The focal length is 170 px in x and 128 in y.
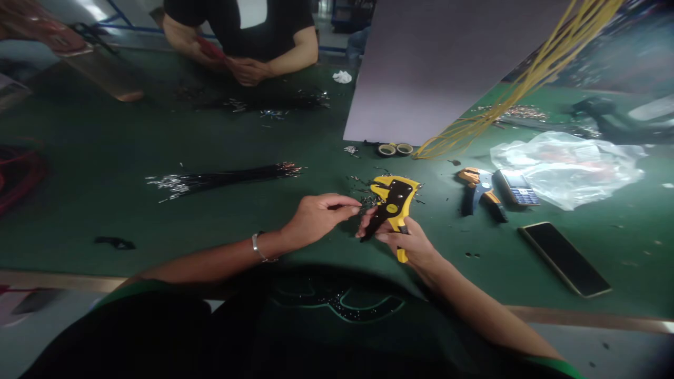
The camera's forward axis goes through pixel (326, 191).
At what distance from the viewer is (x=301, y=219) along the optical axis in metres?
0.22

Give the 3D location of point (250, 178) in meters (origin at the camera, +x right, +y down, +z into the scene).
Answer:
(-0.177, -0.041, 0.388)

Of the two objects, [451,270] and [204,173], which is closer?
[451,270]

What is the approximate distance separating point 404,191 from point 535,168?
48.3 centimetres

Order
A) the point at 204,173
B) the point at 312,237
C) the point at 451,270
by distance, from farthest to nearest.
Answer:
the point at 204,173 > the point at 451,270 > the point at 312,237

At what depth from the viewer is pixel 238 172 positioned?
1.291 feet

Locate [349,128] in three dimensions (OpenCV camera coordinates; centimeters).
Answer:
(5.6, -20.7, 41.1)

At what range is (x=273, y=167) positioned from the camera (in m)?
0.41

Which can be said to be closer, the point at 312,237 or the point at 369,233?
the point at 312,237

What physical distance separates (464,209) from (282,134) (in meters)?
0.51

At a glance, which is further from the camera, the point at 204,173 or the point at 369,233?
the point at 204,173

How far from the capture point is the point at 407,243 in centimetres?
22.6

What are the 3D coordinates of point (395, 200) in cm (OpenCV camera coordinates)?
(10.3, 1.9, 25.0)

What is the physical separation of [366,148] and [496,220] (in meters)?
0.38

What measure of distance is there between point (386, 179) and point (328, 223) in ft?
0.42

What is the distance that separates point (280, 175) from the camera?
39.7cm

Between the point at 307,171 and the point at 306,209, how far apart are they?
8.12 inches

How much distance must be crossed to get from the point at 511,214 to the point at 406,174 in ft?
0.87

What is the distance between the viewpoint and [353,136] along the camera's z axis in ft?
1.43

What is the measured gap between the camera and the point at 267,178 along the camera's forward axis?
391 millimetres

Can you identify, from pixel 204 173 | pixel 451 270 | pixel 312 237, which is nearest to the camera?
pixel 312 237

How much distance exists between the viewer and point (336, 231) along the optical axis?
0.34 meters

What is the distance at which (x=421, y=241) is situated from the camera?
0.738 ft
